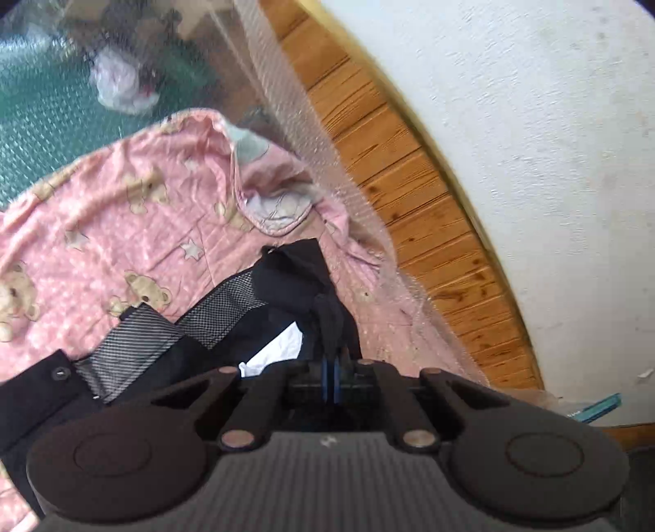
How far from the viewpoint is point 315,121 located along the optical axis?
38.9 cm

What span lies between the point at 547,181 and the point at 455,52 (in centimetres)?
25.9

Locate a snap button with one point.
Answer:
(60, 372)

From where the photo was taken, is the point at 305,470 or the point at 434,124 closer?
the point at 305,470

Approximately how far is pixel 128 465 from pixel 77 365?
198mm

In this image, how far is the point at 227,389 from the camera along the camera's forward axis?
0.266 feet

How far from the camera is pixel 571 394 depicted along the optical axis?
0.79 m

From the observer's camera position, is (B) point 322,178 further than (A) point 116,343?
Yes

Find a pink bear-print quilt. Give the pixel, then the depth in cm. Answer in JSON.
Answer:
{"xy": [123, 229], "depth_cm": 24.0}

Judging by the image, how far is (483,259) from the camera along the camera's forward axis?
0.53 m

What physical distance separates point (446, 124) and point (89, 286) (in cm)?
48.5

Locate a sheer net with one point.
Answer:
(294, 106)

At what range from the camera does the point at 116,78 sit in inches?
9.86

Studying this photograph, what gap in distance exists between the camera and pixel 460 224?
49.2 centimetres

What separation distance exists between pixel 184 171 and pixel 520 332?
2.501ft

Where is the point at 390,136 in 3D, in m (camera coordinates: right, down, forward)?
(0.091, -0.215, 0.419)

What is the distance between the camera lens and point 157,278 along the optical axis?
25.5 centimetres

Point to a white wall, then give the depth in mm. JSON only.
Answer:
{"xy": [531, 143], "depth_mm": 368}

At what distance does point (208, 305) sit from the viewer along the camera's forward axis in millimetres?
286

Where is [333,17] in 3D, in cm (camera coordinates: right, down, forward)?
(0.5, -36.4, 30.9)

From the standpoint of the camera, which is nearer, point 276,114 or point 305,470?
point 305,470
